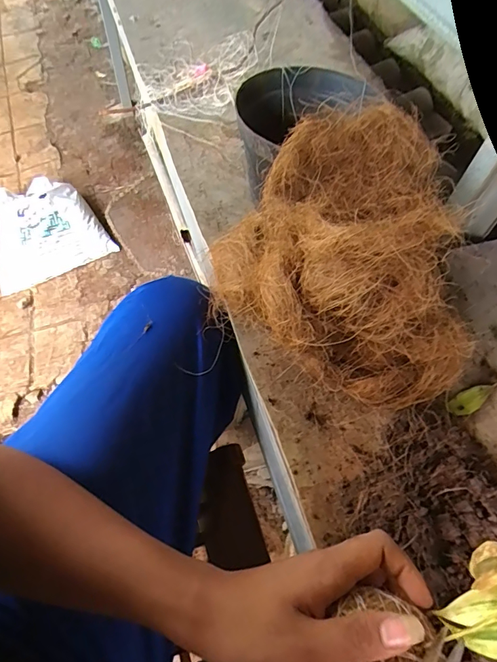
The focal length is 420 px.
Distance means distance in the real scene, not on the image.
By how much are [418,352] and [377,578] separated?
0.197 m

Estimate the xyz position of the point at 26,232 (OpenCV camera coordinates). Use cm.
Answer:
(-68.1, -30.2, 129.2)

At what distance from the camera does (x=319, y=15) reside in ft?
2.870

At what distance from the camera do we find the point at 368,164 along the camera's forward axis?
399mm

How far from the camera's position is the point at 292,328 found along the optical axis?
370mm

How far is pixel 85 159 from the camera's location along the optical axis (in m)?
1.534

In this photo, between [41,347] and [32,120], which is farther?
[32,120]

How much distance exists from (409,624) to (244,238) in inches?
13.68

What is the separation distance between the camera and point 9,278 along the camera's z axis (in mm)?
1312

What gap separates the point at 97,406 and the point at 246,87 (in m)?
0.398

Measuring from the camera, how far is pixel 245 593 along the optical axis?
262 mm

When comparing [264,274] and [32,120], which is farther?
[32,120]

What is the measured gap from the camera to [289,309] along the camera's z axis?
37.1 cm

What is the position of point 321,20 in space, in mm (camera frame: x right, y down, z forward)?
(149, -633, 861)

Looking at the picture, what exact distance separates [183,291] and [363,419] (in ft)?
0.772

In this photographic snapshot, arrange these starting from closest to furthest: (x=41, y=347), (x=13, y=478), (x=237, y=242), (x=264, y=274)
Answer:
(x=13, y=478), (x=264, y=274), (x=237, y=242), (x=41, y=347)

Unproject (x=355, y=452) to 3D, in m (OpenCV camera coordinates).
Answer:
(0.103, 0.117, 0.405)

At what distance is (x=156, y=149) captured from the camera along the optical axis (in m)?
0.733

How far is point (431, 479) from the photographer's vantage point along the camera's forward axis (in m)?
0.386

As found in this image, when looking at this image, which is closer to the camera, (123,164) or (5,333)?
(5,333)

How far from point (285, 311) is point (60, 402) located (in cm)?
24.4

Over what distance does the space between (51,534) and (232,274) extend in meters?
0.274

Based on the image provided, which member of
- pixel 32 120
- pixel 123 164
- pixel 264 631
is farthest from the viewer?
pixel 32 120
